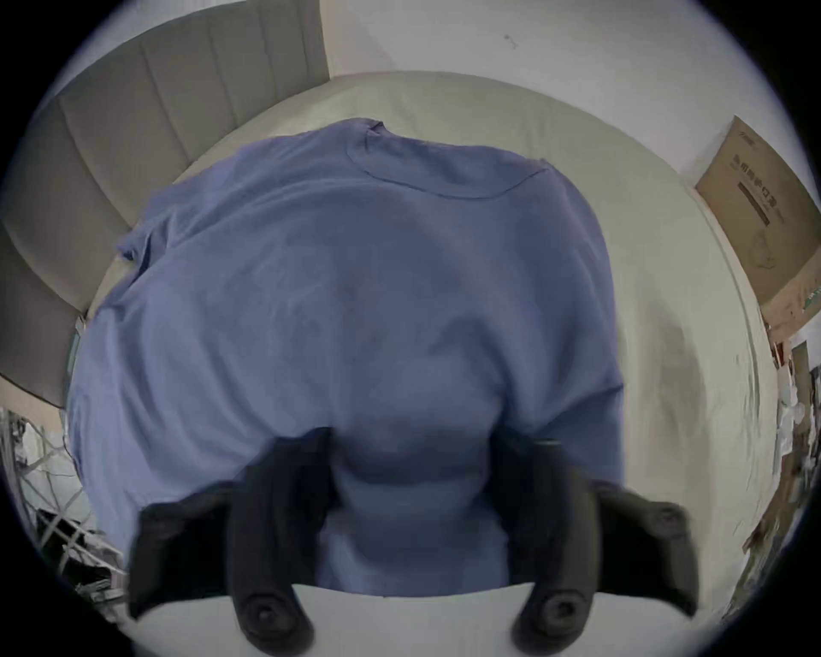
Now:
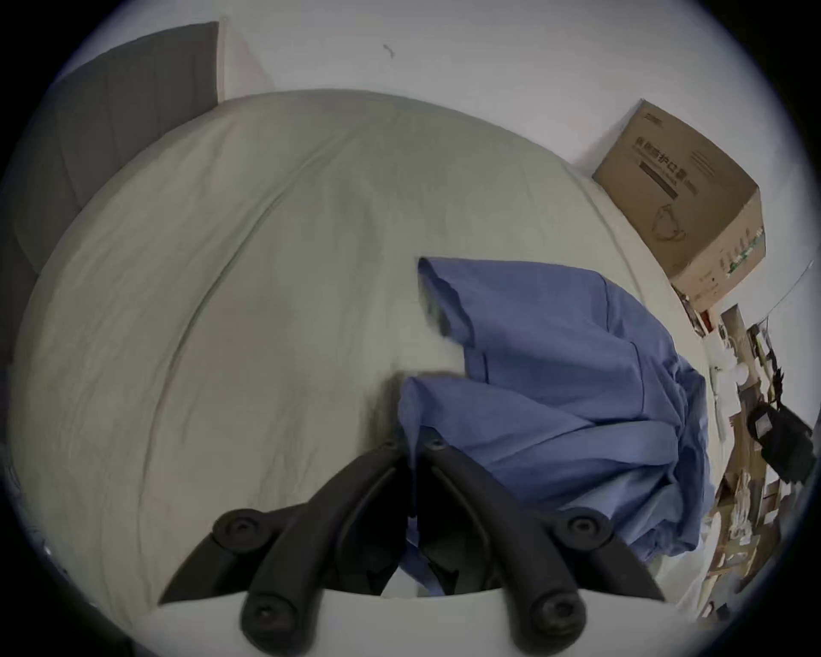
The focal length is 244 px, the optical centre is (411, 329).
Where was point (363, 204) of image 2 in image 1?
[612, 216]
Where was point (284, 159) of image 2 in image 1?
[508, 143]
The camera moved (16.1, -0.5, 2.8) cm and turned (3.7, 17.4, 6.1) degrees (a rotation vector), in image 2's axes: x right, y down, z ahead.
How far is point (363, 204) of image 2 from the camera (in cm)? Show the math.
Match in image 1: (612, 216)
Lens distortion: too large to triangulate
Estimated depth: about 18.9 cm
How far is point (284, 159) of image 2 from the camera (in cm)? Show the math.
Match in image 1: (508, 143)
Lens distortion: too large to triangulate
Estimated depth: about 20.7 cm
